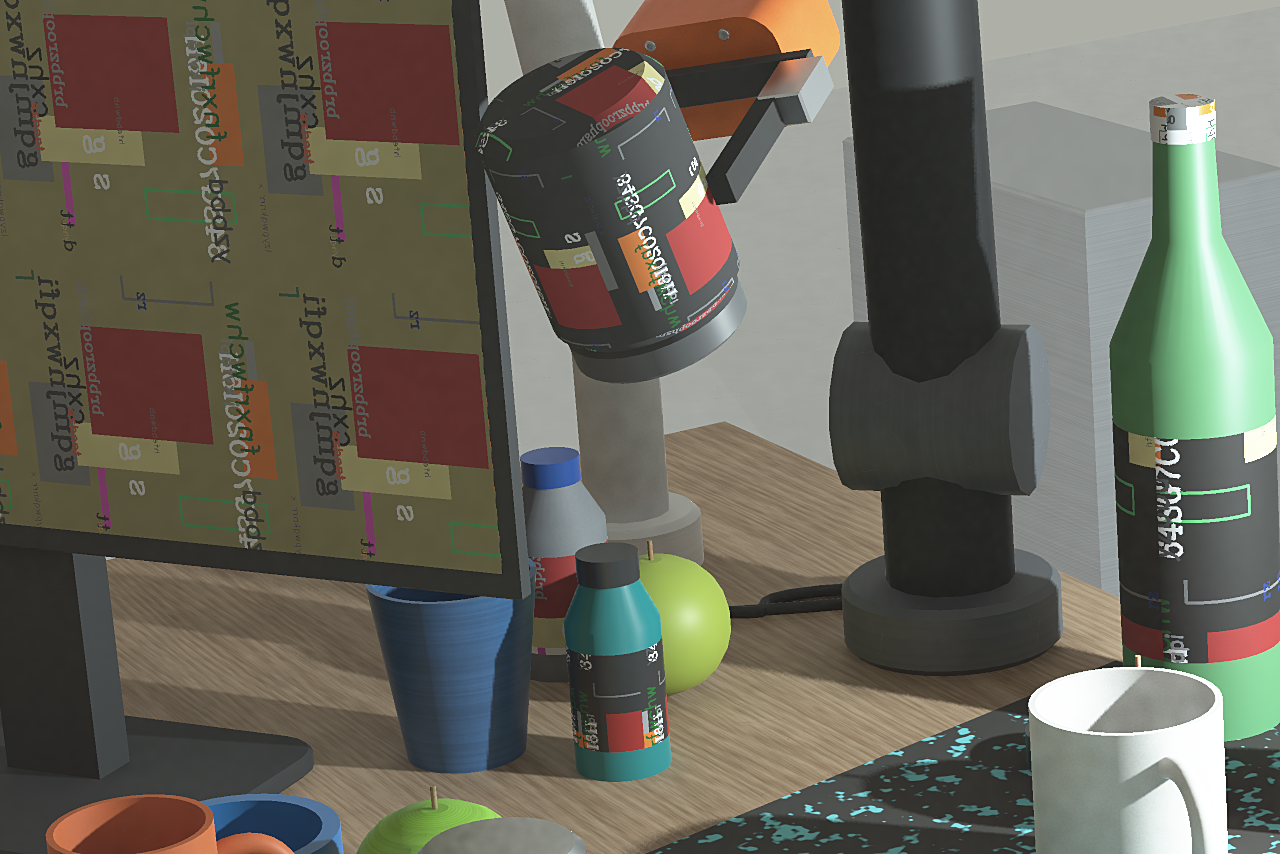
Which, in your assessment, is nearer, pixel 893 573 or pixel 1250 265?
pixel 893 573

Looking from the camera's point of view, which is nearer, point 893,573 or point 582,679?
point 582,679

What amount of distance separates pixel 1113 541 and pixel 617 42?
95.40 inches

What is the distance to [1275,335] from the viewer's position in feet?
13.284

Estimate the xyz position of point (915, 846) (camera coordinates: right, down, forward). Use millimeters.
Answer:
(124, 188, 1806)

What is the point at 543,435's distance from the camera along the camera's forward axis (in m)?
5.091

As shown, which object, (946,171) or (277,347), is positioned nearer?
(277,347)

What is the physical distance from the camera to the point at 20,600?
1.928m

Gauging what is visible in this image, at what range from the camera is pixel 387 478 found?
5.878 ft

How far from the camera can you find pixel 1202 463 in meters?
1.860

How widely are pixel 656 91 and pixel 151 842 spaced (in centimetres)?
39.5

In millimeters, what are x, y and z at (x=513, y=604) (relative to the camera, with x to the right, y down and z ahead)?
(-60, 84, 1914)

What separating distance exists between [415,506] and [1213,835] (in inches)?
15.07

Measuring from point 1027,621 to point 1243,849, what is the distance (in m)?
0.265

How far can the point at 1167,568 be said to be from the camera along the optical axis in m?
1.880

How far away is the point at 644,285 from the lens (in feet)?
5.059

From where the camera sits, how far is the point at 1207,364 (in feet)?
6.059
